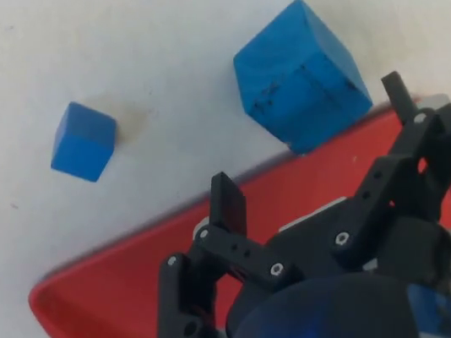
Prompt: Would a 0.05 meters slot accommodate the small blue block at column 84, row 140 widthwise?
Response: Yes

Prompt: The red tray is how far from the camera? No need to be exact.
Response: 0.44 meters

Prompt: Estimate how far from the lens the large blue block at column 301, row 75 is. No need to be exact.
Response: 0.24 meters

